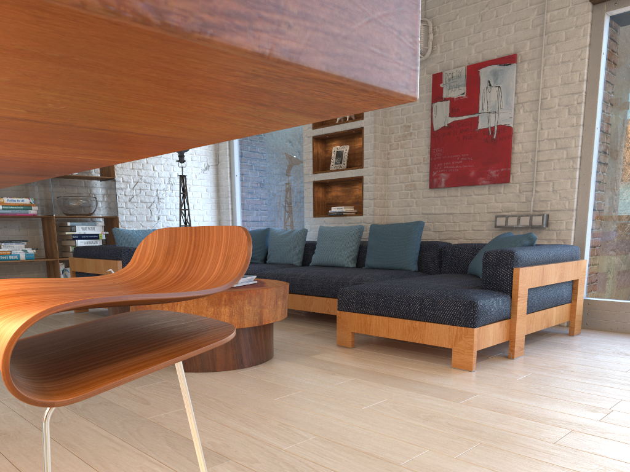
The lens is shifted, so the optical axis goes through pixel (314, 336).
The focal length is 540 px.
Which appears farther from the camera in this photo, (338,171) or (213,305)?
(338,171)

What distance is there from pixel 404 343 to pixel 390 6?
3331mm

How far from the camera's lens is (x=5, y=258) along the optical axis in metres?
5.10

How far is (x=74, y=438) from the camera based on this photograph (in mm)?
2016

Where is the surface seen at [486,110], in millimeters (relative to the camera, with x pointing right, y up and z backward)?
(1381, 1808, -4307)

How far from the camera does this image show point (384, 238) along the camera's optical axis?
4.51 metres

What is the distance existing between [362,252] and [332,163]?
1.17 metres

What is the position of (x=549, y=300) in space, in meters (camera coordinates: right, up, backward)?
(1.51, 0.23, -3.44)

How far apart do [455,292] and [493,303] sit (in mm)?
213

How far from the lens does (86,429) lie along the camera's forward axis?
6.89 feet

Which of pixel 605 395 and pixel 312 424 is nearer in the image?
pixel 312 424

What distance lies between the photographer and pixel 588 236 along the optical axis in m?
4.01

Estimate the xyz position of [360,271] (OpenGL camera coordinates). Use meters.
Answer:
(0.36, 0.51, -4.26)

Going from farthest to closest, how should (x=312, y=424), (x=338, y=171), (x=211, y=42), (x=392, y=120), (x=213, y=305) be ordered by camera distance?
(x=338, y=171)
(x=392, y=120)
(x=213, y=305)
(x=312, y=424)
(x=211, y=42)

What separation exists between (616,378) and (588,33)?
2.57 meters

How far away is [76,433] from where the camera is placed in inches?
81.3

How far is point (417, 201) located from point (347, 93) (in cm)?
479

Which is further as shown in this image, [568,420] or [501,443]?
[568,420]

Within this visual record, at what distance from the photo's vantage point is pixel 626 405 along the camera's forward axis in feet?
7.60

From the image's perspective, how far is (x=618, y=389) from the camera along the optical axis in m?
2.54

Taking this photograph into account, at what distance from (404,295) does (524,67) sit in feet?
7.54

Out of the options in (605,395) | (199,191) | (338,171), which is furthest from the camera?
(199,191)

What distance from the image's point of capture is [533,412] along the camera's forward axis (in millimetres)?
2240
